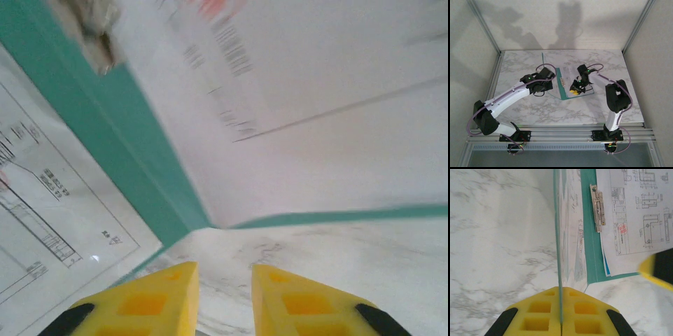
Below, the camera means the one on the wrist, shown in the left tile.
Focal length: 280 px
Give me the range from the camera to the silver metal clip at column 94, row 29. Around 4.8 inches.
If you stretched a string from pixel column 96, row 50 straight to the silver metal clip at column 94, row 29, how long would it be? Around 0.4 inches.
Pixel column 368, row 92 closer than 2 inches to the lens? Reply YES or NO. NO.
